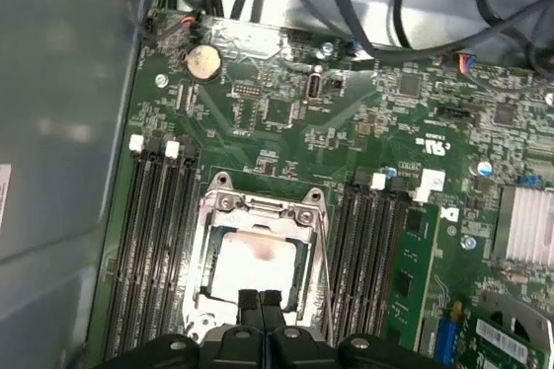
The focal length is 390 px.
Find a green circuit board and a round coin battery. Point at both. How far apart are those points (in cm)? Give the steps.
Green circuit board: at (319, 127), depth ≈ 23.2 cm
Round coin battery: at (202, 61), depth ≈ 22.9 cm
Difference across the image ≈ 7.9 cm
Depth difference = 23.2 - 22.9 = 0.3 cm
Total distance = √(difference across the image² + depth difference²) = √(7.9² + 0.3²) = 7.9 cm
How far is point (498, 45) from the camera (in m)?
0.24
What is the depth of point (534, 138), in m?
0.23
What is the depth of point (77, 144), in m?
0.18
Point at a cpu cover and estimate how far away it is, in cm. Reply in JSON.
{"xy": [260, 207], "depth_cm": 22.5}
